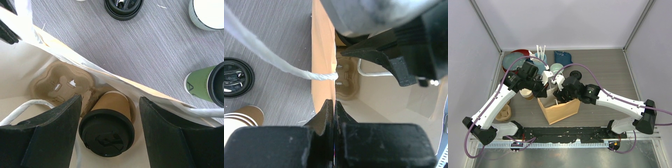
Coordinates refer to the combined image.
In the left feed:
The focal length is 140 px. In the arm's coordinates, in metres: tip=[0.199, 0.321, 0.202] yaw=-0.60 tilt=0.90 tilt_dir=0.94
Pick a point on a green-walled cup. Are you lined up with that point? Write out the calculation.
Green-walled cup: pixel (201, 84)
Going straight down, the gripper lands at: (108, 93)
Error right in the picture ≈ 0.181 m
Error up in the picture ≈ 0.023 m
Picture right, in the arm's axes = (cos(yaw), sin(yaw)) = (cos(-0.60), sin(-0.60)) = (0.825, -0.565)
Picture up, in the arm's axes = (-sin(yaw), cos(yaw)) = (0.565, 0.825)
Move = error right · picture right + error up · picture up = 0.181 · (0.825, -0.565) + 0.023 · (0.565, 0.825) = (0.162, -0.083) m
Goal = tip + move = (0.199, 0.321) + (0.162, -0.083) = (0.361, 0.238) m
Distance to move = √(0.162² + (-0.083)²) = 0.182 m
Lined up (within 0.02 m)? 0.182 ≥ 0.02, so no
